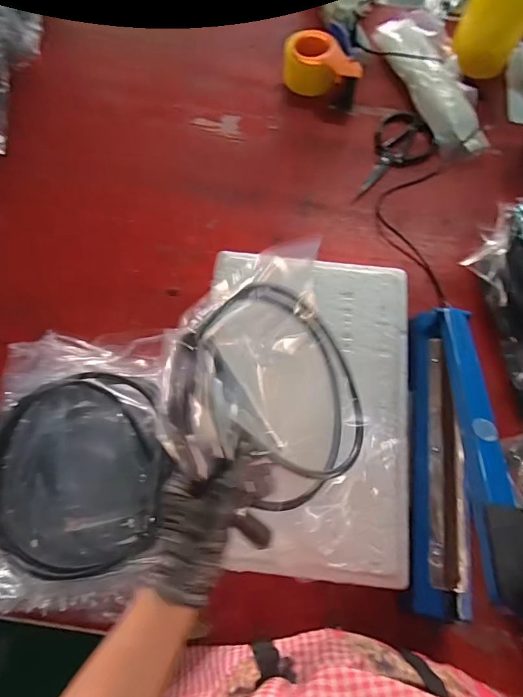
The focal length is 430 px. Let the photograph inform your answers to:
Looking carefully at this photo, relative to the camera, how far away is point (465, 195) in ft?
2.521

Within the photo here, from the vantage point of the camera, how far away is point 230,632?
1.746 ft

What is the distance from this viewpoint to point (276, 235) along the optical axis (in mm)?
746

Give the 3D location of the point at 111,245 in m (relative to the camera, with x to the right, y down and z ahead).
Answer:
(-0.245, -0.168, 0.704)

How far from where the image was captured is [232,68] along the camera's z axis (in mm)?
850

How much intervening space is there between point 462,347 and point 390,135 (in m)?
0.489

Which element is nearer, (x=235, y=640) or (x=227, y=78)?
(x=235, y=640)

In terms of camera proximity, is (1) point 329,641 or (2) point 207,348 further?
(1) point 329,641

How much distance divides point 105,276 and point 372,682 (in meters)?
0.614

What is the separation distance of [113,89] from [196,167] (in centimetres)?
22.7

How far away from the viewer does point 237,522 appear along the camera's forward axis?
0.383 m

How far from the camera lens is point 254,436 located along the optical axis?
39.9 cm

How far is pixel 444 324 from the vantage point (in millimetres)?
567

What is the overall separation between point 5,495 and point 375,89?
0.937m

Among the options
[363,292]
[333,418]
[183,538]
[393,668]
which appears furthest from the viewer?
[363,292]

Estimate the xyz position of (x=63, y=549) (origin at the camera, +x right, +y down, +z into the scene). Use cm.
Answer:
(-22.7, 23.0, 49.4)

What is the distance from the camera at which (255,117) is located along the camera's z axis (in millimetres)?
806

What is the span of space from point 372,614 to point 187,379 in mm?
397

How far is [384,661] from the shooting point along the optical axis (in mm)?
388

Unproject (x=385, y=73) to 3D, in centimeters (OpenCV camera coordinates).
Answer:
(24.5, -54.3, 84.7)

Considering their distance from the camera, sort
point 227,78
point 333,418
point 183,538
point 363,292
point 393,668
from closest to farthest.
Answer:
point 183,538
point 393,668
point 333,418
point 363,292
point 227,78

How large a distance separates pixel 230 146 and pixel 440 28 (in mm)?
498
